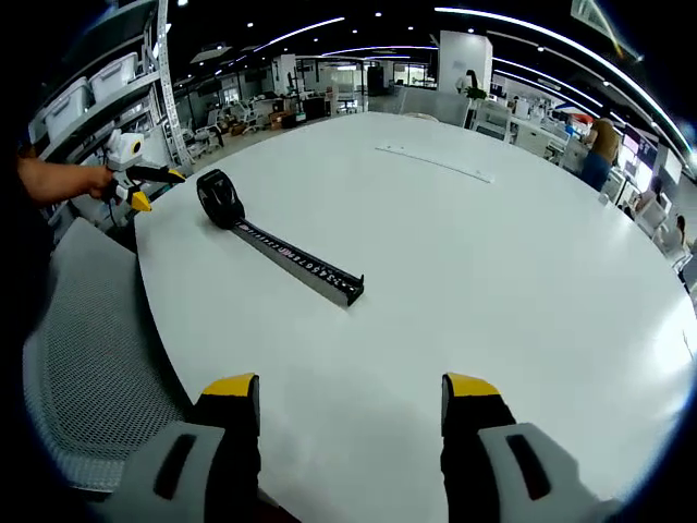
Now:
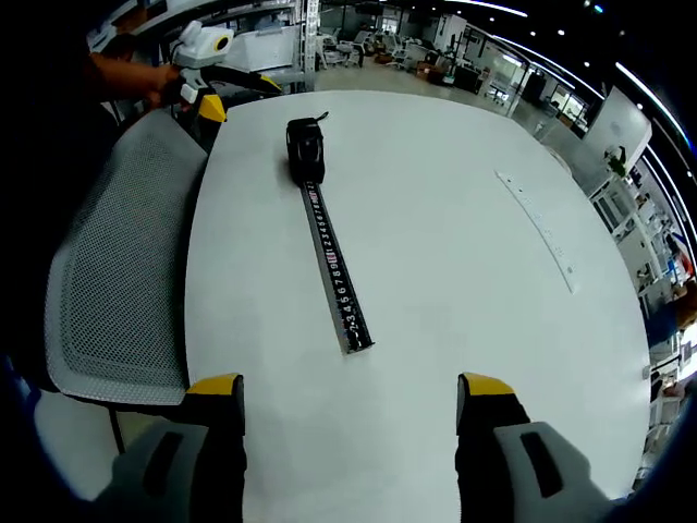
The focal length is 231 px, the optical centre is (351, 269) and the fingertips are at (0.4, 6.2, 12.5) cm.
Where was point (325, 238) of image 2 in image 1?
[271, 244]
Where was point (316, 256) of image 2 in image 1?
[271, 262]
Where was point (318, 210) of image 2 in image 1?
[254, 232]
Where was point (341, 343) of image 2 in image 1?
[334, 303]
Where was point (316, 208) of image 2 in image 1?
[251, 232]
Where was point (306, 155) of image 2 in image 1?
[223, 197]
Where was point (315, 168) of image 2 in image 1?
[235, 209]
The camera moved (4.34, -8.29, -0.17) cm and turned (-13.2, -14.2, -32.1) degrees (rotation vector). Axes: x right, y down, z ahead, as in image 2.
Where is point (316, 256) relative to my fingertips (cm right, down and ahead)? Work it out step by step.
Same point in image 1: (271, 262)
Lens distortion: small
Corrected for the turn = (271, 262) rotated by (13.2, 14.2, 32.1) degrees = (357, 185)
Disparity in y = 185 - 256 = -71 px
Pixels from centre = 185 - 269 = -84 px
Depth = (focal length · move down - pixels from centre · move ahead) / disparity = (231 · (-8.29) - (-84) · (-0.17)) / (-71) = (-1914.99 - 14.28) / (-71) = -1929.27 / (-71) = 27.2 cm
Right of the camera = (x - centre x) · depth / focal length = (316 - 351) · 27.2 / 231 = -4.1 cm
Down from the camera = (y - centre y) · depth / focal length = (256 - 269) · 27.2 / 231 = -1.5 cm
From the fingertips = (right, down, depth) - fingertips = (-4.1, -1.5, 27.2) - (0.4, 6.2, 12.5) = (-4.5, -7.7, 14.7) cm
Would closing now pinch that exact spot? no
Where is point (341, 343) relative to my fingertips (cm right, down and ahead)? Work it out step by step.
Same point in image 1: (334, 303)
Lens distortion: small
Corrected for the turn = (334, 303) rotated by (13.2, 14.2, 32.1) degrees = (388, 254)
Disparity in y = 254 - 343 = -89 px
Pixels from centre = 254 - 269 = -15 px
Depth = (focal length · move down - pixels from centre · move ahead) / disparity = (231 · (-8.29) - (-15) · (-0.17)) / (-89) = (-1914.99 - 2.55) / (-89) = -1917.54 / (-89) = 21.5 cm
Right of the camera ≈ -1.0 cm
Down from the camera ≈ 7.2 cm
From the fingertips = (right, down, depth) - fingertips = (-1.0, 7.2, 21.5) - (0.4, 6.2, 12.5) = (-1.4, 1.0, 9.0) cm
Would closing now pinch that exact spot? no
